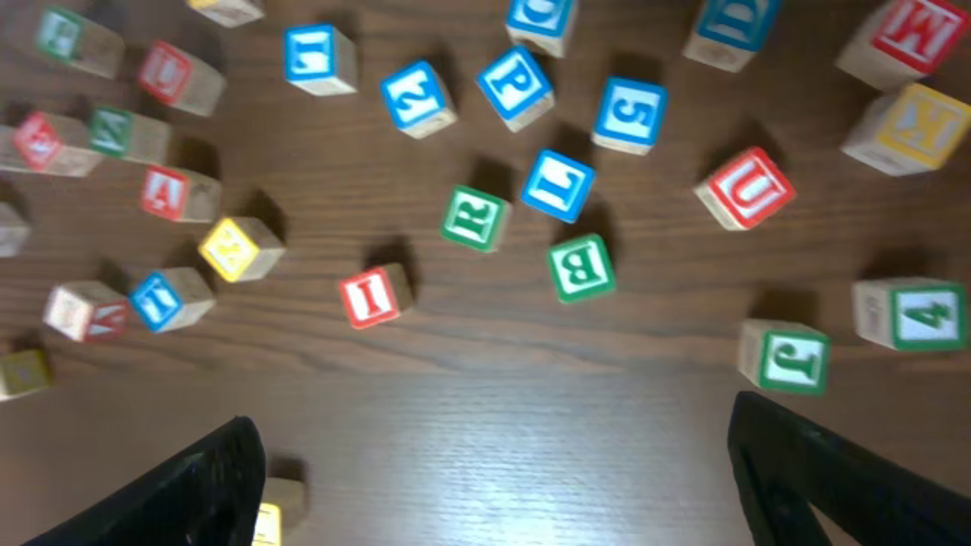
> Which vertical image direction should the gripper follow to line up with the yellow block at pixel (926, 126)?
A: up B: down
A
> From the camera's view, does the yellow block at pixel (926, 126) sit to the right or to the left of the yellow-topped cube at pixel (240, 249)?
A: right B: left
A
> to bring the yellow cube at pixel (25, 376) to the yellow block at pixel (926, 126), closer to camera or farther from camera?
A: closer B: farther
A
> Taking the yellow block at pixel (926, 126) as the reference point, is the yellow cube at pixel (25, 376) to the right or to the left in the picture?
A: left B: right
A
